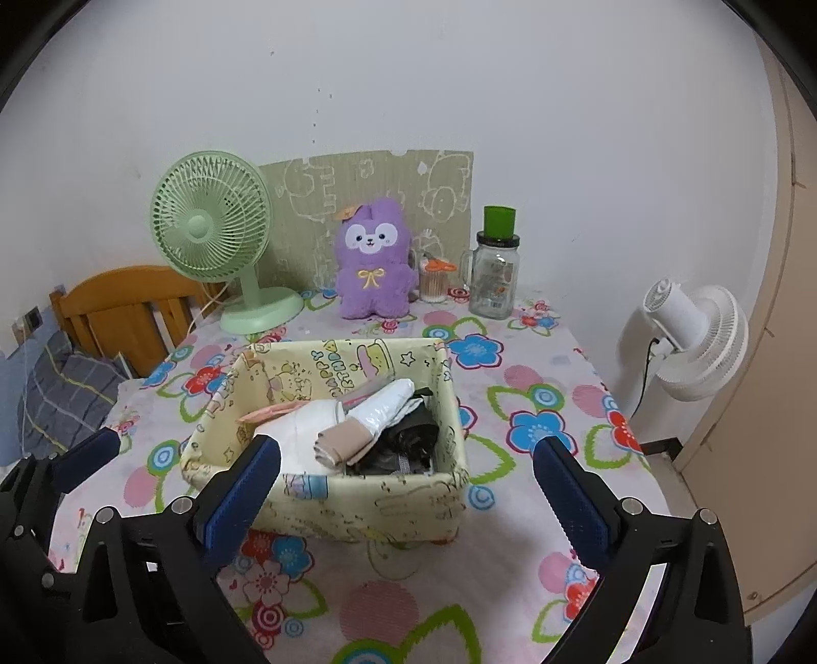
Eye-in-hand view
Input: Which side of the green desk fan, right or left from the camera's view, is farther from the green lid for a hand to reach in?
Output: left
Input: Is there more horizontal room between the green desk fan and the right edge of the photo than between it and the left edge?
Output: yes
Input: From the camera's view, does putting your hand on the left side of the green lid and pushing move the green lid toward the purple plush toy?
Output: no
